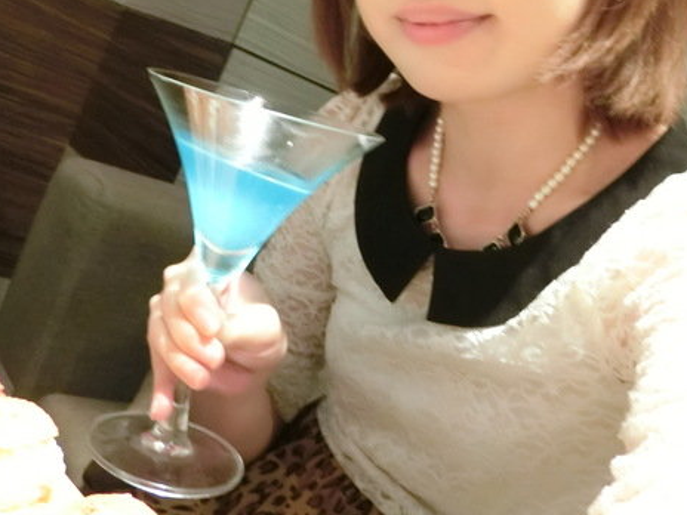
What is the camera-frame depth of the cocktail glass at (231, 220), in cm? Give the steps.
Opposite edges: (267, 101), (134, 490)
Real span parallel to the image plane ≈ 19.9 cm
Span in the image = √((267 - 134)² + (490 - 101)²) = 411 px
Focal length ≈ 860 px
Distance from the camera = focal length · real span / span in the image = 860 · 19.9 / 411 = 41.6 cm
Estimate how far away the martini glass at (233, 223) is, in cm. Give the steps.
Opposite edges: (262, 99), (141, 492)
Real span parallel to the image plane ≈ 20.0 cm
Span in the image = √((262 - 141)² + (492 - 99)²) = 411 px
Distance from the camera = focal length · real span / span in the image = 860 · 20.0 / 411 = 41.8 cm
